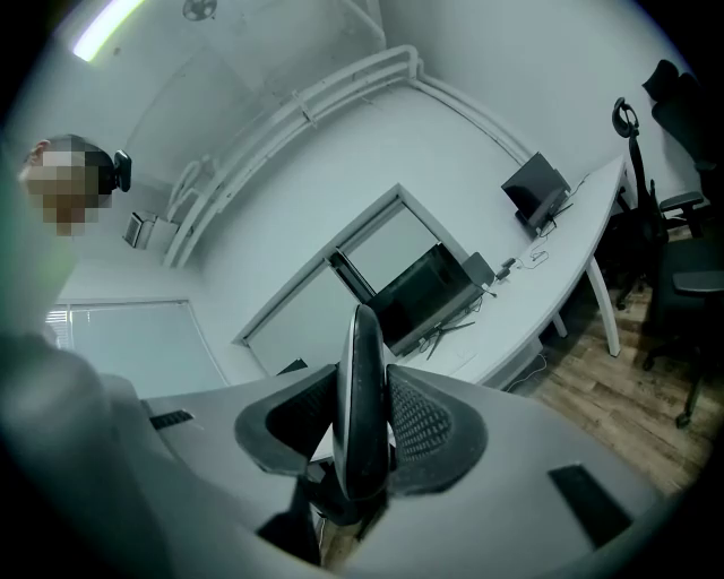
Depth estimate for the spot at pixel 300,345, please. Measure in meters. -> 1.466 meters
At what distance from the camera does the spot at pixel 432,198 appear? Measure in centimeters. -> 114.3 centimeters
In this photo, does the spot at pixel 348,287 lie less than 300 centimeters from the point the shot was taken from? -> Yes
